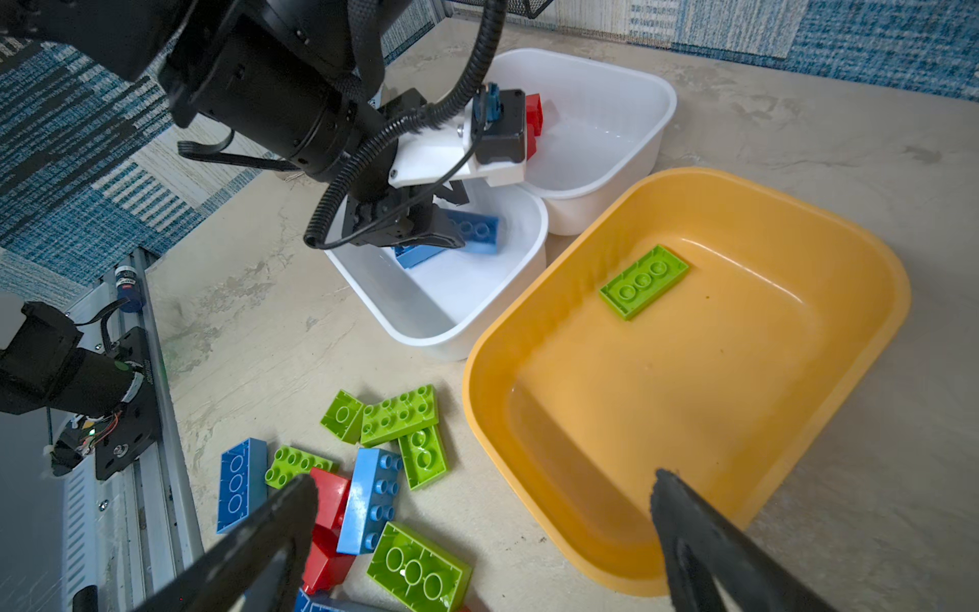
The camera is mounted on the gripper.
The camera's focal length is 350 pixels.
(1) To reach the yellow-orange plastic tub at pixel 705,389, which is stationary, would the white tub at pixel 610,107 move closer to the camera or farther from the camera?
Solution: Closer.
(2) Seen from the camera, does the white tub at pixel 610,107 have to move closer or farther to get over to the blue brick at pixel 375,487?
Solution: Closer.
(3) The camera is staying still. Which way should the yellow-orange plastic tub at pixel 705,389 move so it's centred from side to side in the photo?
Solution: Left.
